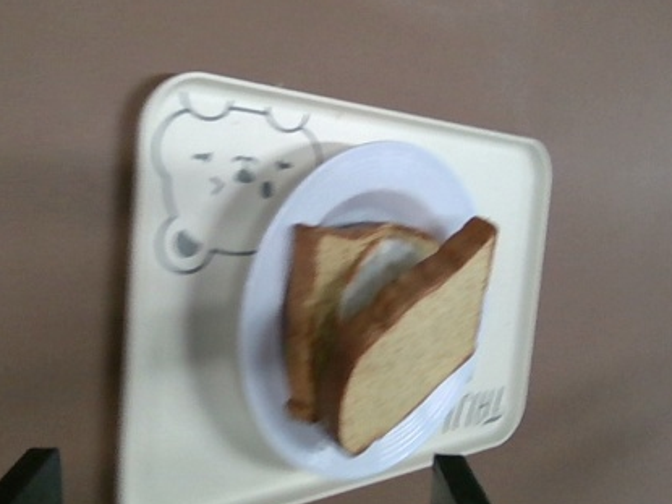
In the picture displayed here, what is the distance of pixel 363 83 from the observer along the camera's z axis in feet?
1.402

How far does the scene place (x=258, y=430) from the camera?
40.4 centimetres

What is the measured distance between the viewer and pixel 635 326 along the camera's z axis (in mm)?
737

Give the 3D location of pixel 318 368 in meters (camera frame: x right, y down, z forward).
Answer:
(-0.011, 0.067, 0.363)

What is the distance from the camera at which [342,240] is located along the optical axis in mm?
369

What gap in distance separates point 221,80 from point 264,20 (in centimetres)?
5.4

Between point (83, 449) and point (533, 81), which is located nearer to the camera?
point (83, 449)

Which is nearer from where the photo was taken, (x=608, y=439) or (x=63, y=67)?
(x=63, y=67)

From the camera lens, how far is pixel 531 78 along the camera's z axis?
1.806 feet

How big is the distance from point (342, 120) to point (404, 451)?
0.255 m

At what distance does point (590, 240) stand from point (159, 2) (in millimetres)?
488

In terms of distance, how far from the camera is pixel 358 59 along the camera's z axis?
42.2cm

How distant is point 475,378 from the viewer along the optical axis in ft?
1.792

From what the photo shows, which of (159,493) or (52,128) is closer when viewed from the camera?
(52,128)

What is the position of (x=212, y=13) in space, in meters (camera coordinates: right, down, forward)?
(-0.070, -0.134, 0.348)

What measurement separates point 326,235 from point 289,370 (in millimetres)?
82

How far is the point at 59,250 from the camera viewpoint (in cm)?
30.8

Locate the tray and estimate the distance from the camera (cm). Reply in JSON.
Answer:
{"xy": [169, 465], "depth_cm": 36.3}

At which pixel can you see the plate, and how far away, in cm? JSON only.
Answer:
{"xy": [412, 185], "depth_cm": 42.3}
